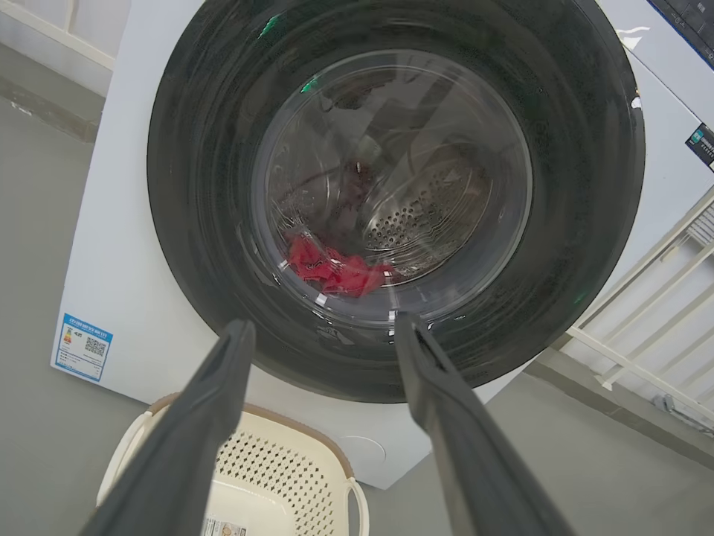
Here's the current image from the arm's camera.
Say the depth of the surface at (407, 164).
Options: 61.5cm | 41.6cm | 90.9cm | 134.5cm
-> 41.6cm
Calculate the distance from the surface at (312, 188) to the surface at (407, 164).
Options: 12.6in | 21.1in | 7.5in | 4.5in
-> 4.5in
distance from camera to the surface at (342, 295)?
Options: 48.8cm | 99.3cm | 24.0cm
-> 48.8cm
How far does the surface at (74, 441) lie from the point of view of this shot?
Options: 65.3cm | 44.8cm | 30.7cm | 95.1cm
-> 44.8cm
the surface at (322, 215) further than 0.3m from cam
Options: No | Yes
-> Yes
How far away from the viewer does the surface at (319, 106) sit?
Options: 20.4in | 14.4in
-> 14.4in
